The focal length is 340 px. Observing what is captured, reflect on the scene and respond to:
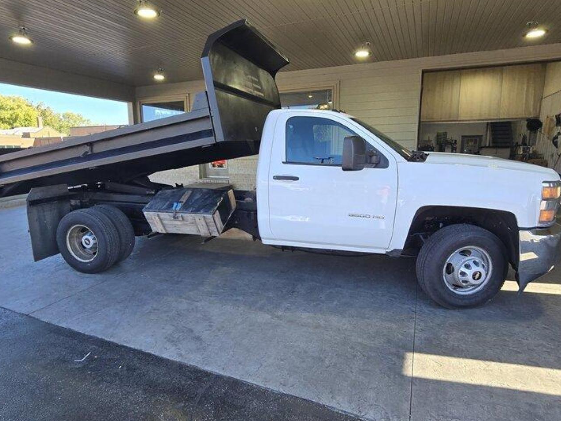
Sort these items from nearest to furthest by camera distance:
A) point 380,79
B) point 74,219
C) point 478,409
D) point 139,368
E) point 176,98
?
point 478,409
point 139,368
point 74,219
point 380,79
point 176,98

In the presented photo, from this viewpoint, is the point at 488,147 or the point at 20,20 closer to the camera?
the point at 20,20

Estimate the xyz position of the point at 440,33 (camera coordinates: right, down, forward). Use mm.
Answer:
(3085, -3416, 6605)

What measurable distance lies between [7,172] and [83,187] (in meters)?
1.04

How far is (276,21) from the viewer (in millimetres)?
6015

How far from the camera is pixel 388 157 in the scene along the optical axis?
11.7 feet

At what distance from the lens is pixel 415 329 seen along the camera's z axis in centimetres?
320

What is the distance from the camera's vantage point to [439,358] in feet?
9.04

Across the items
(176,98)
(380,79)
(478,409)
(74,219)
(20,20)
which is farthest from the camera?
(176,98)

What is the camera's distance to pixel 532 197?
10.7ft

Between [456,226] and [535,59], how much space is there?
642 centimetres

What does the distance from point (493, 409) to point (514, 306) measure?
5.90ft

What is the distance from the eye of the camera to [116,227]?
467 centimetres

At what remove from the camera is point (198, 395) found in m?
2.39

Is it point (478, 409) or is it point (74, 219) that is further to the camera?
point (74, 219)

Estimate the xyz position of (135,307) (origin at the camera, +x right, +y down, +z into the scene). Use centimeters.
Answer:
(-160, 108, 368)

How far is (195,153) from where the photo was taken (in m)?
4.82

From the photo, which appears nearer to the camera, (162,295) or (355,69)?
(162,295)

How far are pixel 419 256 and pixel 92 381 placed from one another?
3.21m

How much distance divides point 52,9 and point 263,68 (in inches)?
142

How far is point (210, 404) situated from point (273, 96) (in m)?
4.70

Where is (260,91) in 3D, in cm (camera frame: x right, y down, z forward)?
(-31, -179, 508)

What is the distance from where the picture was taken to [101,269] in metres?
4.63
